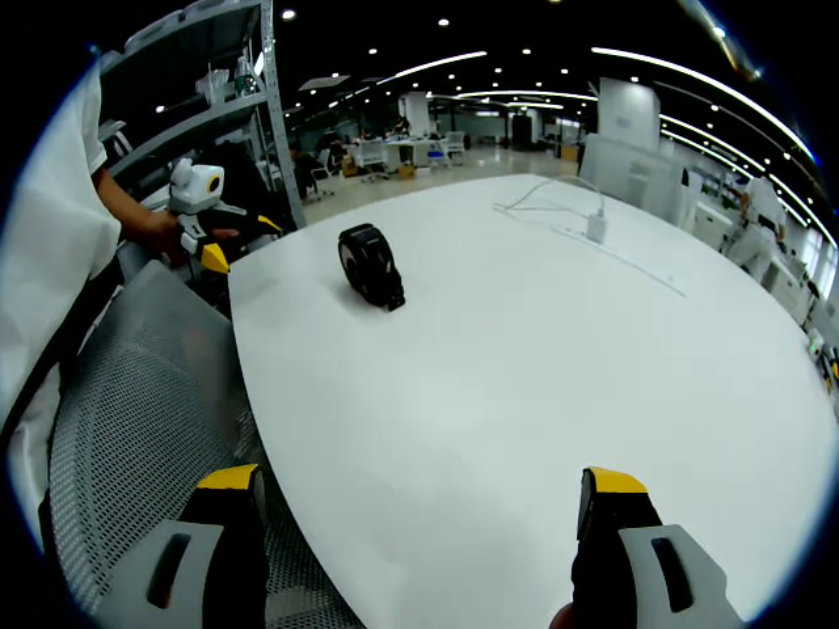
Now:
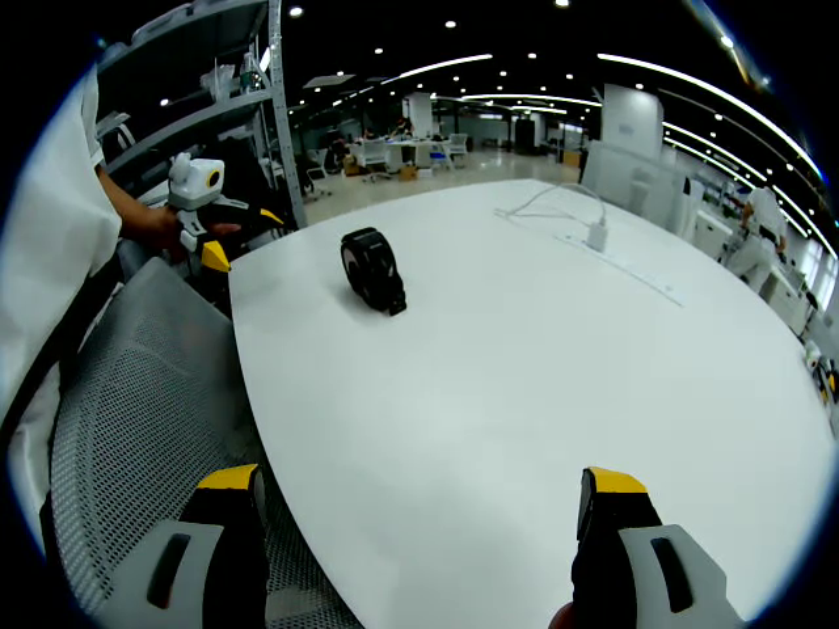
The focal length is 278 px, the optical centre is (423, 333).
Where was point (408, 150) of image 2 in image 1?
[406, 149]
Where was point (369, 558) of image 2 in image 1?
[370, 557]
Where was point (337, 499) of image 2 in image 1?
[337, 497]
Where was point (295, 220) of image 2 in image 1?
[294, 222]
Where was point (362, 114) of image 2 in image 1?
[359, 115]
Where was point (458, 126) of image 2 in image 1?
[454, 124]
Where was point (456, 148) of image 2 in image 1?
[454, 146]
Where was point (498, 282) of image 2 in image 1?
[498, 275]
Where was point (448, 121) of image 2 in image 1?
[445, 119]
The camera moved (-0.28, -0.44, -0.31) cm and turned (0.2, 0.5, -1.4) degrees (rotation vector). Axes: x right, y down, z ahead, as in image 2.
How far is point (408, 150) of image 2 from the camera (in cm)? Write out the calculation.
Same point in image 1: (406, 149)
Lens distortion: too large to triangulate
Depth ≈ 361.8 cm
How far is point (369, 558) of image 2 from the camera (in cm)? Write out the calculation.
Same point in image 1: (370, 557)
Lens distortion: too large to triangulate
Depth ≈ 13.1 cm
